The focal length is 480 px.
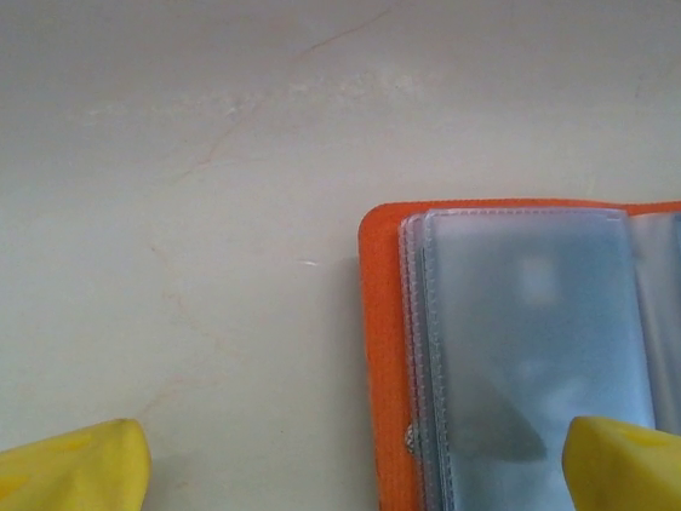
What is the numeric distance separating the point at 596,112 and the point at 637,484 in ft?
0.339

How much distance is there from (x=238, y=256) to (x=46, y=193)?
48 millimetres

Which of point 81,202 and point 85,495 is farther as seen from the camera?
point 81,202

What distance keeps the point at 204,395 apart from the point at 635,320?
0.340ft

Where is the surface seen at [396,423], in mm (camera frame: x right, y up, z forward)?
(12, -36, 102)

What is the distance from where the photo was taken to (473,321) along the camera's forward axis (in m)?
0.099

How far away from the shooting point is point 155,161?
0.119 m

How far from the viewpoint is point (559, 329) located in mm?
103

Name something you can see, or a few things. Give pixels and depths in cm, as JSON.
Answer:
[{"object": "open orange-red fold-over card holder", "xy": [383, 375], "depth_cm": 10.4}]

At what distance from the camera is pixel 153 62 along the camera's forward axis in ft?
0.404

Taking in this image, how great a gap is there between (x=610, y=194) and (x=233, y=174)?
0.336 ft

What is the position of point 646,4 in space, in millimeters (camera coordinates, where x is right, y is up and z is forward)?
(92, 75, 142)

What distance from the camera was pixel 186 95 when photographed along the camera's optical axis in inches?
4.83

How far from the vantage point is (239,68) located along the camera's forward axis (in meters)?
0.125

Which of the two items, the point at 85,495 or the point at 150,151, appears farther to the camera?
the point at 150,151

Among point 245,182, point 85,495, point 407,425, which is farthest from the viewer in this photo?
point 245,182

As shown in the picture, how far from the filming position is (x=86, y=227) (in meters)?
0.115

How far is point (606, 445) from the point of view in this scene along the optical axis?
78 millimetres
